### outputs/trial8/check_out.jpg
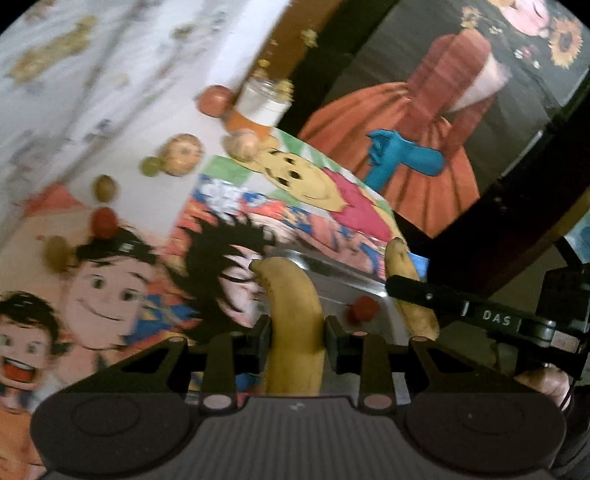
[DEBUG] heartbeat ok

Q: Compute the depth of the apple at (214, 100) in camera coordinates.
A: 41.2 cm
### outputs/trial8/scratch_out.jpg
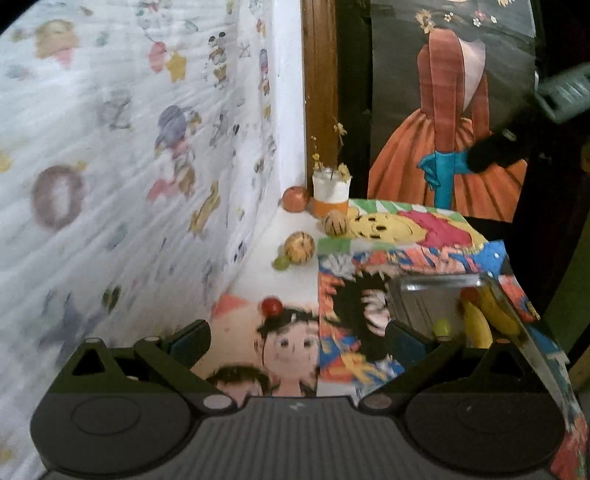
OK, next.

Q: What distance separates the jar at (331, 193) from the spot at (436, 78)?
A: 54.3 cm
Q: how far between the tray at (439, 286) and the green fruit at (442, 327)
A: 10.9 cm
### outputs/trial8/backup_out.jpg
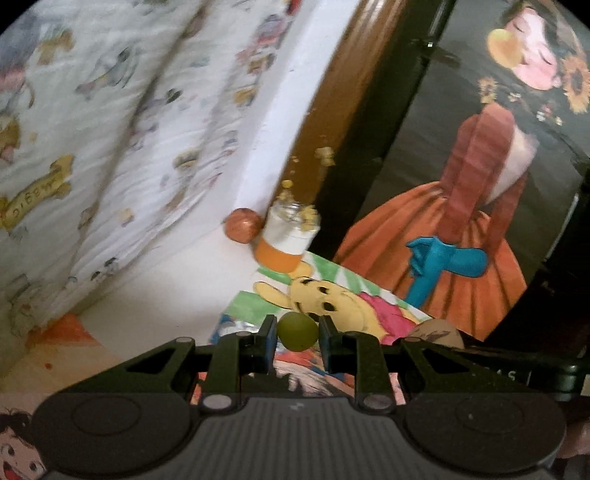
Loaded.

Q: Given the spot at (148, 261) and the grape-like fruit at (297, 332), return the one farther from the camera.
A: The spot at (148, 261)
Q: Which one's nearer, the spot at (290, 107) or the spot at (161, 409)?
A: The spot at (161, 409)
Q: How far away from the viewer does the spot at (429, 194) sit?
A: 63.3 cm
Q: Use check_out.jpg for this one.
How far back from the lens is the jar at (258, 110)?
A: 39.5 cm
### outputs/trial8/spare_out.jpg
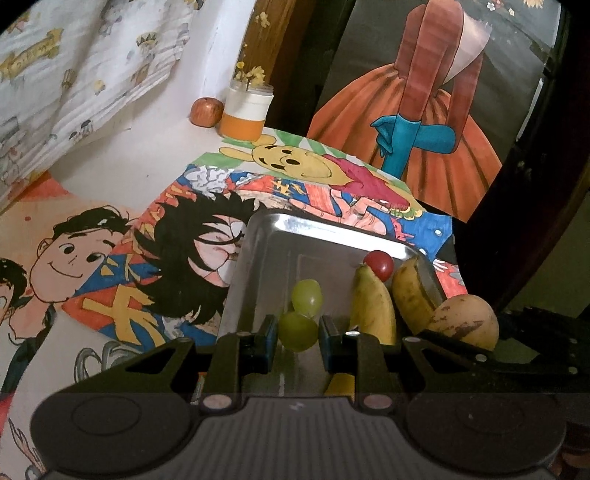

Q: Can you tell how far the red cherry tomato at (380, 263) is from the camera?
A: 24.4 cm
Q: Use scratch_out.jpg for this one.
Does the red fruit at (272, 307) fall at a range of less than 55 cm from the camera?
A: Yes
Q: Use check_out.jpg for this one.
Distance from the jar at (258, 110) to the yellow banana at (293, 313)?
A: 37.4 cm
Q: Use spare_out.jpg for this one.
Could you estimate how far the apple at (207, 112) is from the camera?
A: 44.0 cm
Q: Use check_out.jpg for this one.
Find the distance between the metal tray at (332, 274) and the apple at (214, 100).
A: 36.1 cm
